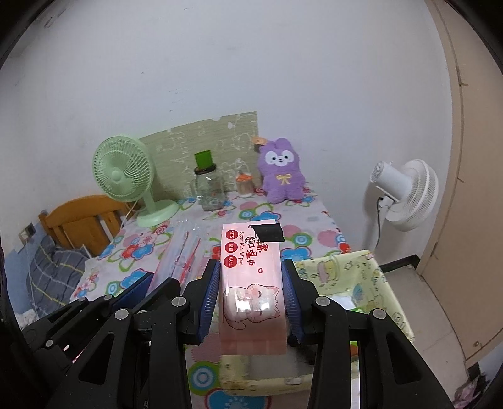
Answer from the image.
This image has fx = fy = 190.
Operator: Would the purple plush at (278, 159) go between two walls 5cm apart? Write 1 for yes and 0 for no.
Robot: 0
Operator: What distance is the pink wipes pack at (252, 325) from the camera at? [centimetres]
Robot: about 10.1cm
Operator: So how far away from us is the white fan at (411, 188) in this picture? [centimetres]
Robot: about 50.5cm
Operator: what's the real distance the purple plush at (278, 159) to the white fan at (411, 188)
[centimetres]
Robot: about 49.5cm
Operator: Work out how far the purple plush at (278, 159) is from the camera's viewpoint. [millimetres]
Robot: about 585mm
